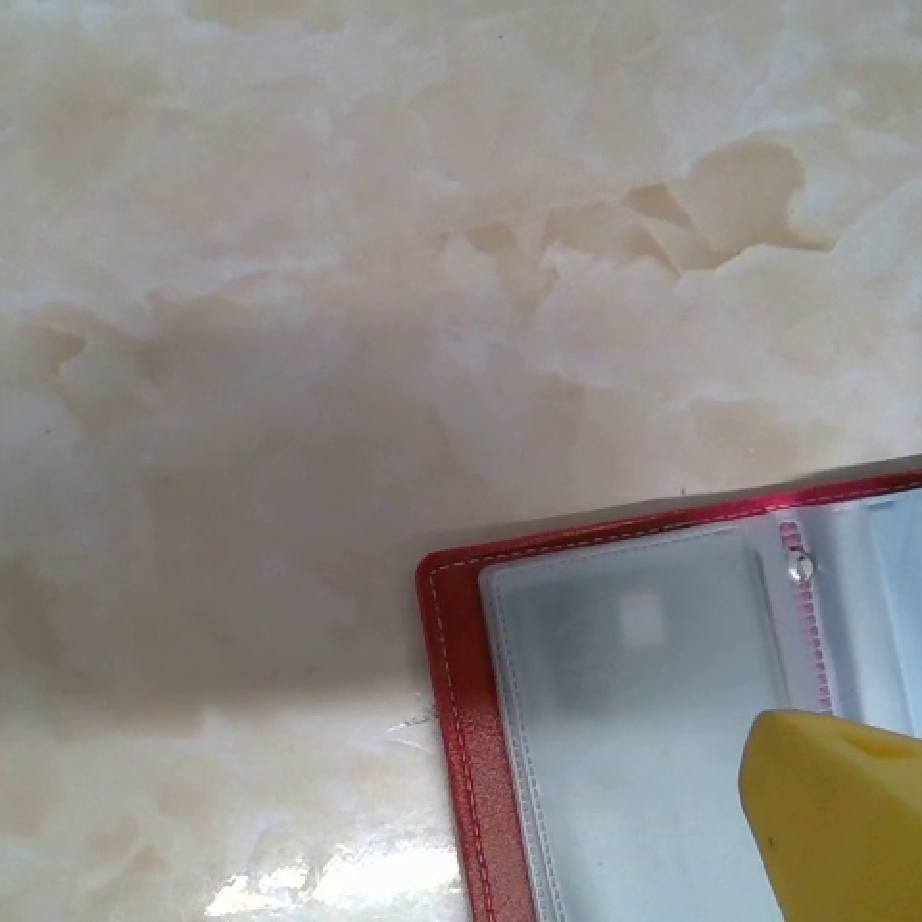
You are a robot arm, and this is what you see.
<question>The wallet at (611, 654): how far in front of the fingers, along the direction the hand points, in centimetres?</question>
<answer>Something like 5.7 centimeters.</answer>
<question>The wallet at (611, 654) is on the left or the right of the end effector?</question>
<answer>Right!</answer>
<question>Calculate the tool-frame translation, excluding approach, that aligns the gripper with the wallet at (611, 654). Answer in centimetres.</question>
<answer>The gripper should go 5.1 centimeters right and 3.3 centimeters down.</answer>
